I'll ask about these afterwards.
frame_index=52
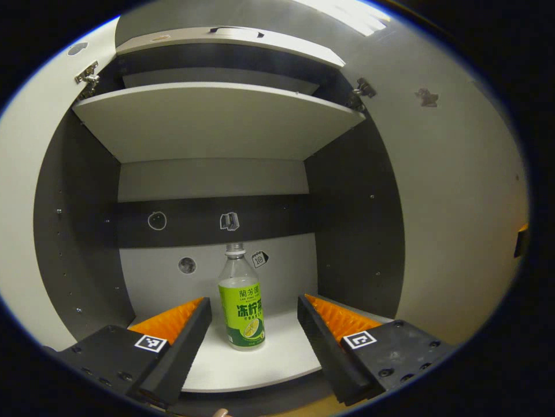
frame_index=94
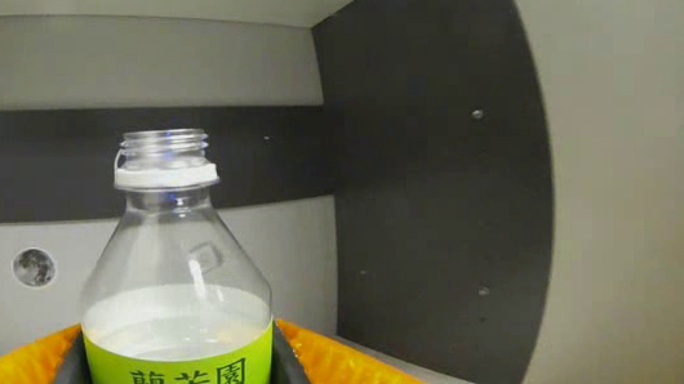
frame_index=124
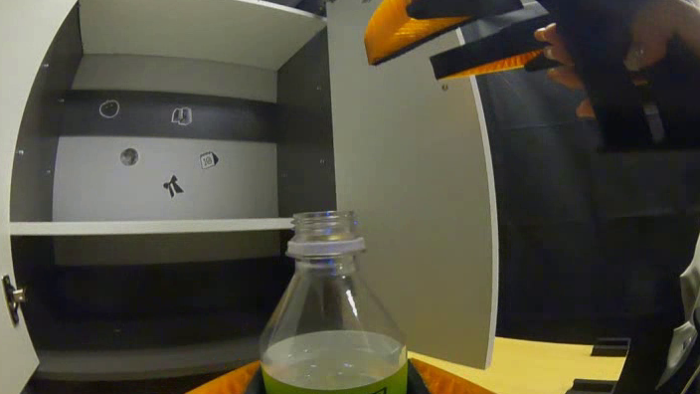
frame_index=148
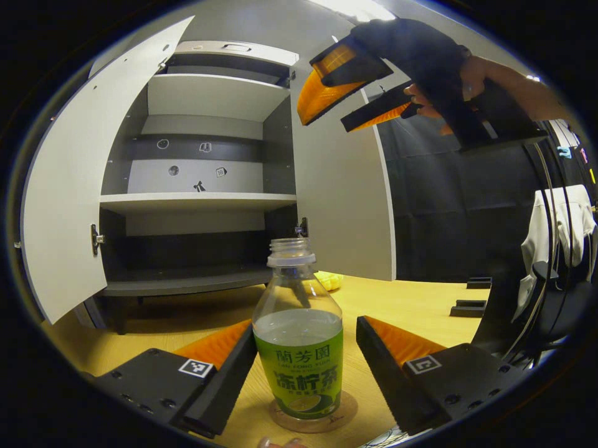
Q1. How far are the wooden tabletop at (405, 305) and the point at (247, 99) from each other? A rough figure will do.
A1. Somewhere around 87 cm.

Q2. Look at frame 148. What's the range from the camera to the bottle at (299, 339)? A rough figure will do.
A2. About 10 cm from the camera.

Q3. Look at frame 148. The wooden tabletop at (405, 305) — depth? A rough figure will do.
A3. It's about 40 cm away.

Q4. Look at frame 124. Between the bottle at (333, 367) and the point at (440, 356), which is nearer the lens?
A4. The bottle at (333, 367), by the look of it.

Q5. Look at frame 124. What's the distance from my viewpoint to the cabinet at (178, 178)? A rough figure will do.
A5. About 58 cm.

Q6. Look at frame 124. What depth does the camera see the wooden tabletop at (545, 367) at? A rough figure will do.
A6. Roughly 41 cm.

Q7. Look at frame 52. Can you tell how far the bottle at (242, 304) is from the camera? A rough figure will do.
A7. Around 22 cm.

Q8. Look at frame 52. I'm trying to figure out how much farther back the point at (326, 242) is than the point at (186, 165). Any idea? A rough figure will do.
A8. Roughly 6 cm farther from the camera.

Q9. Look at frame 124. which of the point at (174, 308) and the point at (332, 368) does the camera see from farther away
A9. That would be the point at (174, 308).

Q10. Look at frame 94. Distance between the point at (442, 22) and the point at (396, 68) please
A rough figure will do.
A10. I'd say 7 cm.

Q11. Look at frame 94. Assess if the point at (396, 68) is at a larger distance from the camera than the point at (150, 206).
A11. Yes

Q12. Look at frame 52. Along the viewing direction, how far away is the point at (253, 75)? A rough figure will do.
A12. Looks like 31 cm.

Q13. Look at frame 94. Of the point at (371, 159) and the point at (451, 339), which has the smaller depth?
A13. It's the point at (451, 339).

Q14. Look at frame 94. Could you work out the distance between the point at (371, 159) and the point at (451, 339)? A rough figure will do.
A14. Roughly 22 cm in a straight line.

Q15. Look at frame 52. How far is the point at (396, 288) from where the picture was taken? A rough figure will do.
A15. It's roughly 24 cm from the lens.

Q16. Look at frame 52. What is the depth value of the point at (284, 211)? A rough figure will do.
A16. It's about 46 cm away.

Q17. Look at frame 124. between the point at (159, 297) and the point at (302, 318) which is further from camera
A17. The point at (159, 297) is farther.

